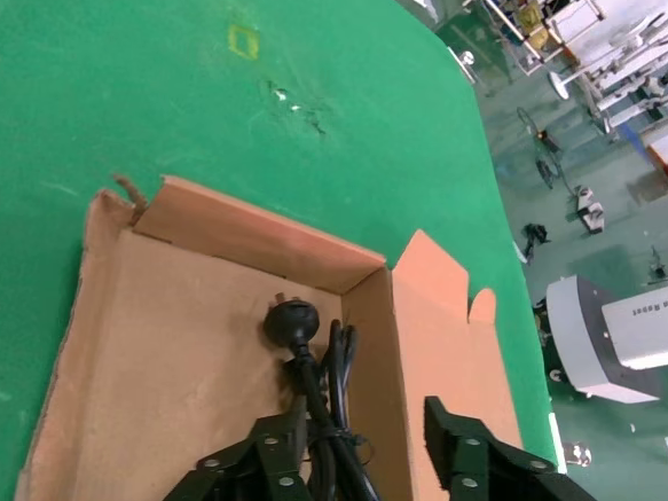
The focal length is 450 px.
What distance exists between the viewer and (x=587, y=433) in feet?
7.122

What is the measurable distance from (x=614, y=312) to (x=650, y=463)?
1.035 m

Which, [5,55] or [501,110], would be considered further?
[501,110]

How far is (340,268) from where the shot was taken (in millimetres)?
344

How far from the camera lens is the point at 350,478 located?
232mm

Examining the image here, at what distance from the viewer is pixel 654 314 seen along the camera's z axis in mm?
1969

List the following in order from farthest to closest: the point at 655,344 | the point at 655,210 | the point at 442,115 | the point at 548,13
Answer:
the point at 655,210 > the point at 548,13 > the point at 655,344 > the point at 442,115

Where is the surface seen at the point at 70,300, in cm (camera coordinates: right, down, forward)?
(-14.4, 2.7, 24.4)

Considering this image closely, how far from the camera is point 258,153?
382mm

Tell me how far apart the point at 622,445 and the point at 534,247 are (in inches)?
45.76

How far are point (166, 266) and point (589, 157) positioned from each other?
4.949 metres

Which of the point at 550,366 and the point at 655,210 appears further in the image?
the point at 655,210

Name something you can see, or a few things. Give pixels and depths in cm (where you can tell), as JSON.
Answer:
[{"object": "cord", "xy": [297, 326]}, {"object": "box floor", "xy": [173, 347], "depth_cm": 26.8}]

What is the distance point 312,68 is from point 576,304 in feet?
6.484

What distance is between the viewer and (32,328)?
0.227m

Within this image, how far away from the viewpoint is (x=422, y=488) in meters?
0.288

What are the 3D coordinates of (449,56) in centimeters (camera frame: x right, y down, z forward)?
(20.2, -33.8, 77.5)

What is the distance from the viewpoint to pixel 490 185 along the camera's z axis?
2.193 feet
